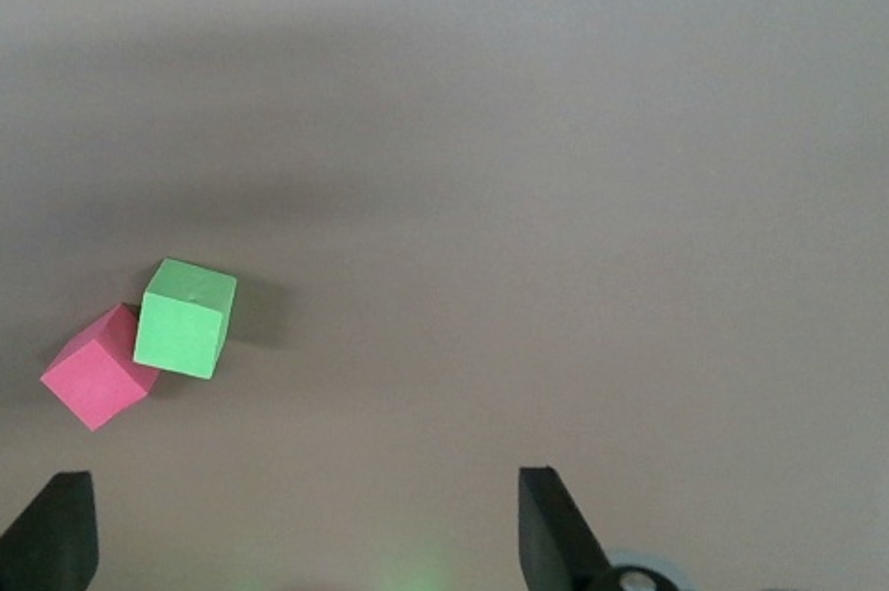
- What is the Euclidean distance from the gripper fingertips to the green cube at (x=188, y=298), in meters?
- about 0.378 meters
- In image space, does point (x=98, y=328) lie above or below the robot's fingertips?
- above
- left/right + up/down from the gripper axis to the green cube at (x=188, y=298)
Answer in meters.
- left: 0.108 meters / down: 0.040 meters
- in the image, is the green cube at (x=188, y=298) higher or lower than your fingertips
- higher
